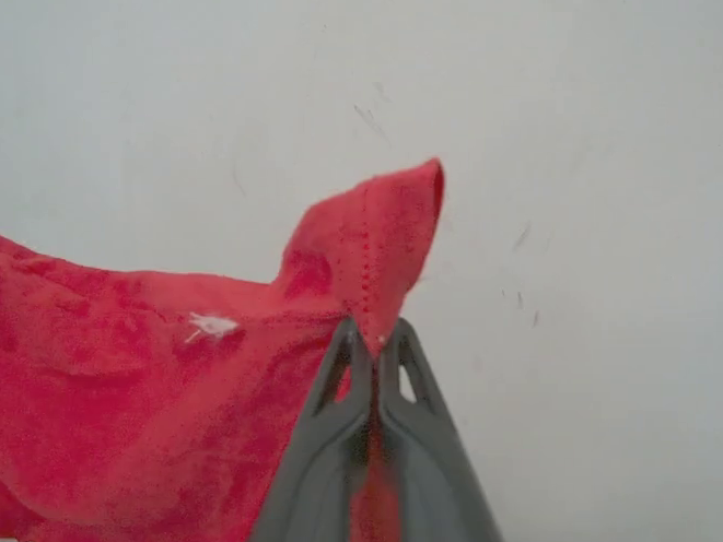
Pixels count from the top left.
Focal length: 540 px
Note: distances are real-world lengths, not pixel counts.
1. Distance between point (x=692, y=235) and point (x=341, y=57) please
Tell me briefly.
Close to 29.9 cm.
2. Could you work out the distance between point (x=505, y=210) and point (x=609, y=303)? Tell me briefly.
Roughly 11.4 cm in a straight line.
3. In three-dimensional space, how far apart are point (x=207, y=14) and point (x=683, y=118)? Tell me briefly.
roughly 38.1 cm
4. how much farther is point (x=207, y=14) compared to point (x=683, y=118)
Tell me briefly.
Close to 9.8 cm.
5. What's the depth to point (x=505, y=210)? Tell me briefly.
43.0 cm or so.
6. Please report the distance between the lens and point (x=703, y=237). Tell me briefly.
The camera is 38.4 cm from point (x=703, y=237).
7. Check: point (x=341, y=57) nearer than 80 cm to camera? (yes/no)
yes
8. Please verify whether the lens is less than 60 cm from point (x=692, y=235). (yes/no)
yes
